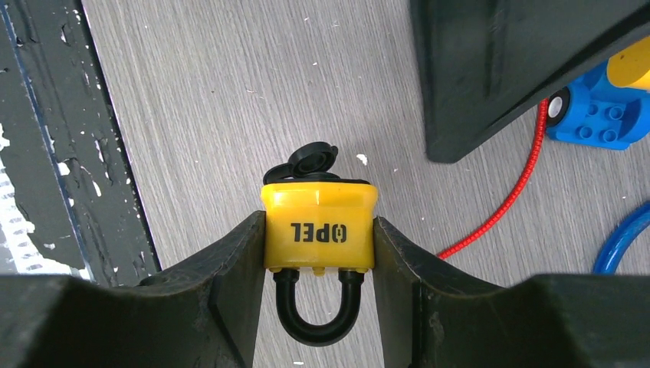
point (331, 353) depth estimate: 0.284 meters
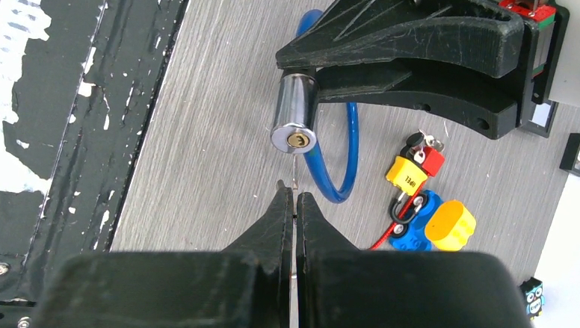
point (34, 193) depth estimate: 0.298 meters
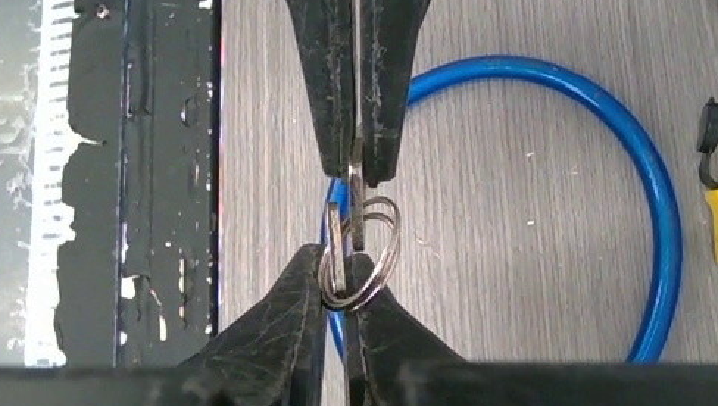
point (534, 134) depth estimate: 0.325 meters
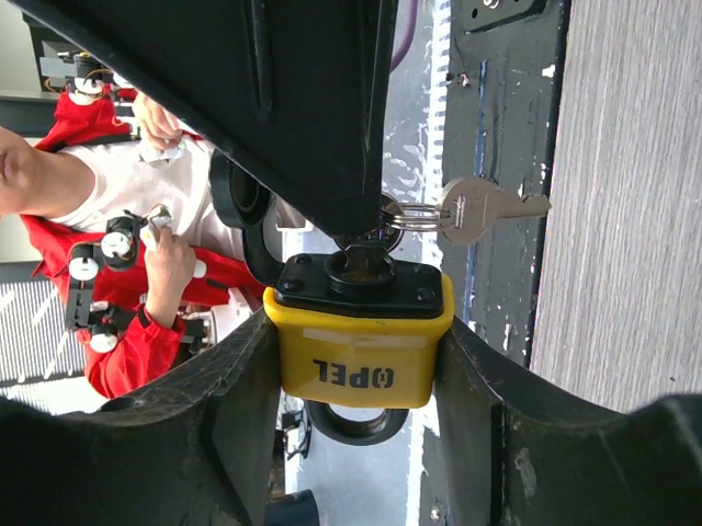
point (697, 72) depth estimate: 0.190 meters
